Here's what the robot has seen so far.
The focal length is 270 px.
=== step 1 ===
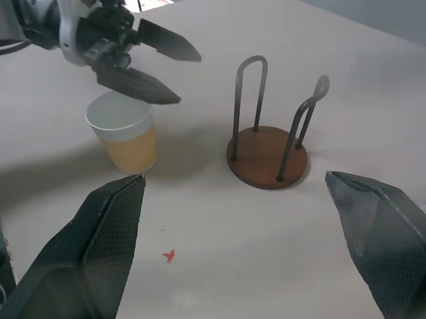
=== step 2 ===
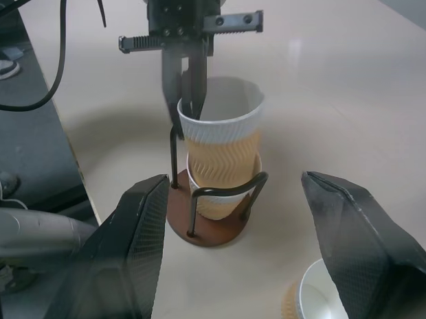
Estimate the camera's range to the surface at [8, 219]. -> 39.5 centimetres.
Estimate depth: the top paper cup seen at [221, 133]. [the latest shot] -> 19.0 centimetres.
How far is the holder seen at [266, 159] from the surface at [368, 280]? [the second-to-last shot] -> 28.0 centimetres.
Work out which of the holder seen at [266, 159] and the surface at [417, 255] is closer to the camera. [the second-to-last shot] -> The surface at [417, 255].
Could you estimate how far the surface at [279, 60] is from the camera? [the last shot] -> 49.8 centimetres.
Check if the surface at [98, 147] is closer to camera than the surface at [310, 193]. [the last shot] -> No.
